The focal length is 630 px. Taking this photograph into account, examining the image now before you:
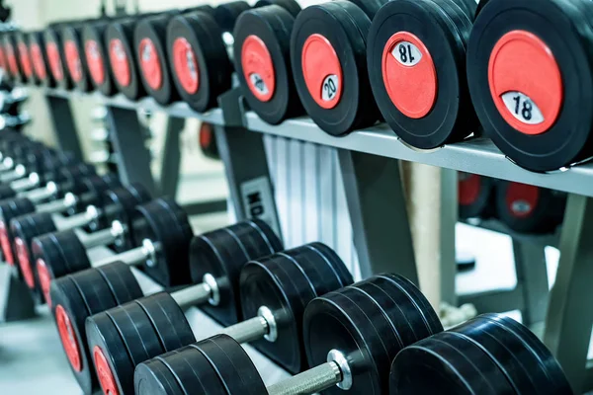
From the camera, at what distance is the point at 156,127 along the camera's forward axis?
4047mm

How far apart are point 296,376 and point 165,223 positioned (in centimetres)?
65

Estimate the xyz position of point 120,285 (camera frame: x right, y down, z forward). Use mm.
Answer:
(-319, 160, 1130)

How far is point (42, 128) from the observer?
4.07 metres

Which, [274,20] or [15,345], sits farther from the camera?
[15,345]

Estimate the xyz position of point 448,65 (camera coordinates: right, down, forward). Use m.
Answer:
(0.17, -0.15, 0.71)

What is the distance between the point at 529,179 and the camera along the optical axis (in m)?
0.66

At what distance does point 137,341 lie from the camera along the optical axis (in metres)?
0.93

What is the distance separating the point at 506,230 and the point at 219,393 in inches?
51.2

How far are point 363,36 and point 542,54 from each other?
318 mm

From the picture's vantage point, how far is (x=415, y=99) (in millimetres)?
765

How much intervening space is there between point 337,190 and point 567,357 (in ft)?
1.98

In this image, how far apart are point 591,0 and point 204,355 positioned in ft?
1.93

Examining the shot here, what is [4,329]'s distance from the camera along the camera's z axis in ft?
6.09

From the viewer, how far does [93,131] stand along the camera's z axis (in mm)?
4070

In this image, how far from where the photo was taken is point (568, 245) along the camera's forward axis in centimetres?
117

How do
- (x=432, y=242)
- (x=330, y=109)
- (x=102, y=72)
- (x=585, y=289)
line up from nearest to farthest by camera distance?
1. (x=330, y=109)
2. (x=585, y=289)
3. (x=432, y=242)
4. (x=102, y=72)

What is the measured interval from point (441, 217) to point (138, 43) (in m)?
0.86

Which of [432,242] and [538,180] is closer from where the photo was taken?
[538,180]

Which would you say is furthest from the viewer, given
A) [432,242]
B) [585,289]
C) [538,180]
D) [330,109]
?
[432,242]

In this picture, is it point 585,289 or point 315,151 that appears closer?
point 585,289

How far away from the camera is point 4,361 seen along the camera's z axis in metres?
1.67

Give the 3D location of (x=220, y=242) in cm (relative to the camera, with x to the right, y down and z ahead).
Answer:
(-14, 9, 119)
